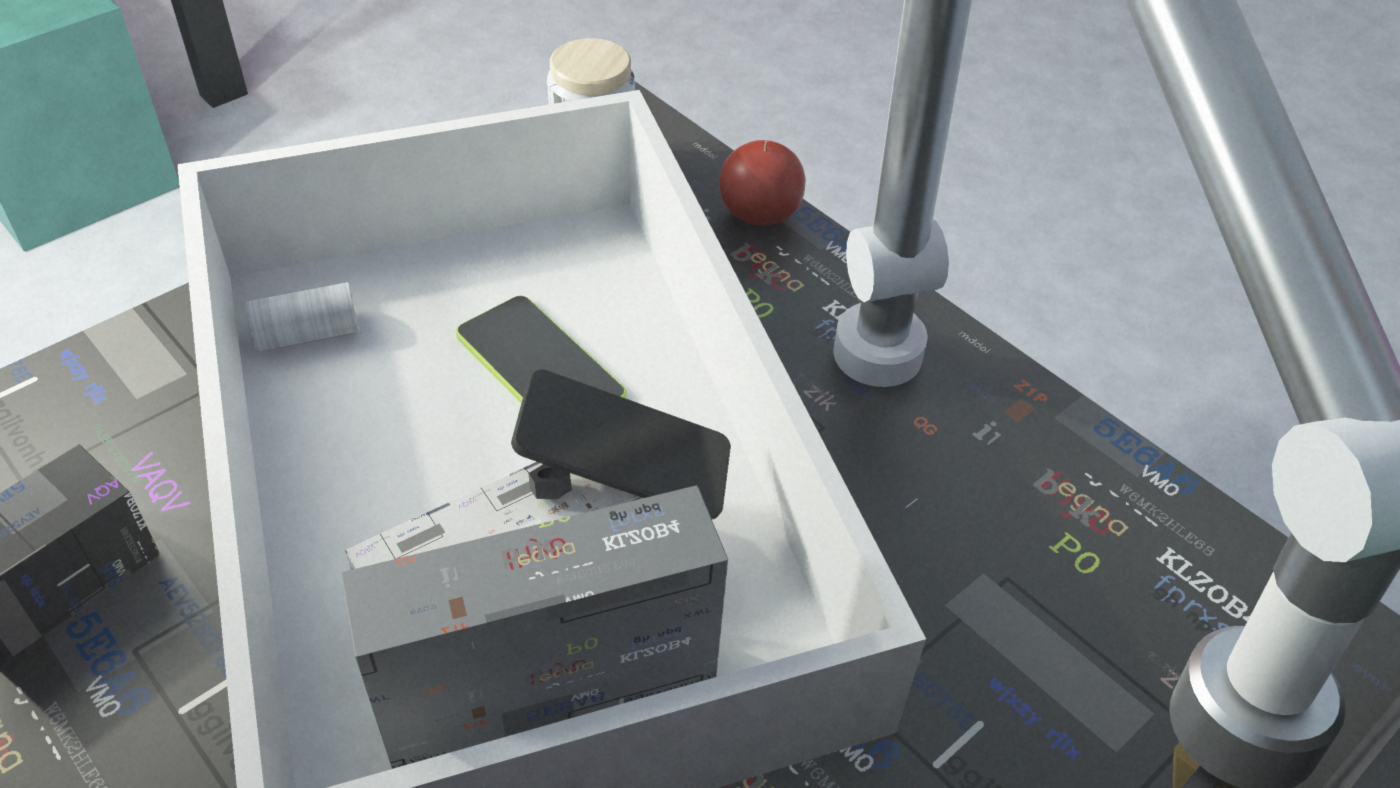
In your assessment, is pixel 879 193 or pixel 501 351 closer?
pixel 879 193

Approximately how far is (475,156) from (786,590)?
48.4 centimetres

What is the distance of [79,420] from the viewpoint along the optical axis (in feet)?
3.295

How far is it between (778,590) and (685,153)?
532 millimetres

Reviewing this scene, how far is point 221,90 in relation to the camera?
7.706ft

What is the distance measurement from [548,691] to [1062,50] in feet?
7.248

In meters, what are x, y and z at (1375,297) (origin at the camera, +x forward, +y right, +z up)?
(2.118, 1.144, 0.163)

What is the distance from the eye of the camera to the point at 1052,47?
2.611 meters

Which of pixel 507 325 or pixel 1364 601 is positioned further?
pixel 507 325

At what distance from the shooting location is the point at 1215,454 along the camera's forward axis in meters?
1.868

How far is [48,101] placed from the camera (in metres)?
1.951

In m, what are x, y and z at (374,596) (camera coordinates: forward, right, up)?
(0.703, -0.183, -0.114)

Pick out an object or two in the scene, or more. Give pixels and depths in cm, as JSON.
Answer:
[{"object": "nut", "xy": [549, 482], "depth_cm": 85.2}, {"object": "box", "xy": [538, 623], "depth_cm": 71.3}]

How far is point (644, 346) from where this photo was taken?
107.9cm

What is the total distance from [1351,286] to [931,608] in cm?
44.7

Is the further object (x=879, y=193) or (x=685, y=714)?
(x=879, y=193)

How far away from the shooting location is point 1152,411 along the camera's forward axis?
6.307 feet

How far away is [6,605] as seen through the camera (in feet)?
2.727
